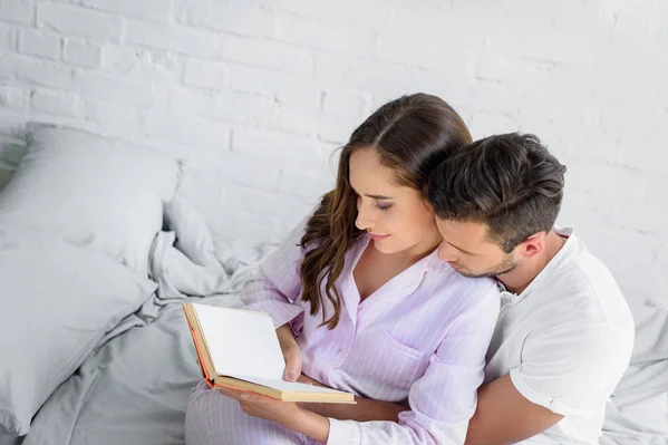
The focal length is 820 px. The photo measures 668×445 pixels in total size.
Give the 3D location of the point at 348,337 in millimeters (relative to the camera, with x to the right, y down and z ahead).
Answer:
(27, 216, 1544)

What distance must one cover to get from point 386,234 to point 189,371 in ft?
2.10

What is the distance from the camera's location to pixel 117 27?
248cm

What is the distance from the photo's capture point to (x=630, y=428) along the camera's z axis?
1803 millimetres

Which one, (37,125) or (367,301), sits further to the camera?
(37,125)

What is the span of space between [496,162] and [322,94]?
48.8 inches

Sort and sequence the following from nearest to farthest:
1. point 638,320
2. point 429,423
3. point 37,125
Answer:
point 429,423, point 638,320, point 37,125

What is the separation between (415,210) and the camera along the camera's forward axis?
1.43 m

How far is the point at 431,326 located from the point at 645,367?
824mm

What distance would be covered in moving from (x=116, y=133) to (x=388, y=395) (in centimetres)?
143

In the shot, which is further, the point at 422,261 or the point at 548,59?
the point at 548,59

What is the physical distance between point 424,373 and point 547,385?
23 centimetres

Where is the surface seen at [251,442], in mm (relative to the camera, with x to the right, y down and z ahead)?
(-142, 378, 1416)

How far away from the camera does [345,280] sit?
1565 mm

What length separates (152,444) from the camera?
5.07 ft

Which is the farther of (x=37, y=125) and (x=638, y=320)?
(x=37, y=125)

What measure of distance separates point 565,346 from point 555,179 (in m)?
0.28

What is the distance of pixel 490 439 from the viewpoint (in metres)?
1.44

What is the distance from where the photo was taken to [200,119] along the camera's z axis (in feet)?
8.34

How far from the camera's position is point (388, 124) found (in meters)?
1.41

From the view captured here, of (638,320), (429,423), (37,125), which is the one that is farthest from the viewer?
(37,125)

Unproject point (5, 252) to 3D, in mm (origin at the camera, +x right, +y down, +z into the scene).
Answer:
(-717, 66, 1793)

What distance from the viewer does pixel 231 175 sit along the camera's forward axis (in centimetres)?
258
